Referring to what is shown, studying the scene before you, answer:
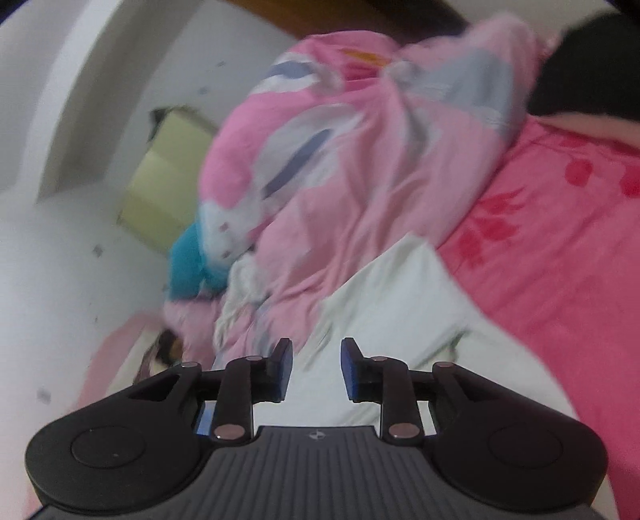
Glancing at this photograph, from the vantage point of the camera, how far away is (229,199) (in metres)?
0.77

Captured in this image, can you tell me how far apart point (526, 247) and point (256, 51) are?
2420mm

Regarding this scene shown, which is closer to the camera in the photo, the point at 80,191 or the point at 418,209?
the point at 418,209

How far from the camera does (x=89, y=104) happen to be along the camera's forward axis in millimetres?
1803

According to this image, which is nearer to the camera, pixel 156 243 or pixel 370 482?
pixel 370 482

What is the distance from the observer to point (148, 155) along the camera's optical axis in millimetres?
1837

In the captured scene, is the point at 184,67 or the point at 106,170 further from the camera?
the point at 106,170

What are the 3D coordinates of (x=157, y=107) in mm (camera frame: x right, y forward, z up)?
(-1373, 2001, 1433)

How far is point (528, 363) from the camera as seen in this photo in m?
0.18

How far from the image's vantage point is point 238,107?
69.7 cm

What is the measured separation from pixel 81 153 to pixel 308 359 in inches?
124.73

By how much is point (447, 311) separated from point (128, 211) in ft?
8.08

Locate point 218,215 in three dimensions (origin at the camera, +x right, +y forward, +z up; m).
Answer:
(-0.283, 0.803, 0.168)

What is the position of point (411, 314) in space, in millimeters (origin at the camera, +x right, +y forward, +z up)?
(109, 342, -46)

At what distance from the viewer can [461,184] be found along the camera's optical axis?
14.44 inches

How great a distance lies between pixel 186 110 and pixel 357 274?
7.247 ft

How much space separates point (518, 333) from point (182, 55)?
108.28 inches

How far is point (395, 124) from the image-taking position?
0.43m

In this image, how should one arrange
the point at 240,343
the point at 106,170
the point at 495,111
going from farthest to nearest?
the point at 106,170, the point at 240,343, the point at 495,111

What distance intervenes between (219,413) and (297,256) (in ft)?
1.72

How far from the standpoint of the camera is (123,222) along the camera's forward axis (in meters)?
2.08

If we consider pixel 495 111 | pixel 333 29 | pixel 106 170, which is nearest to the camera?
pixel 495 111

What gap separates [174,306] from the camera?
100.6cm
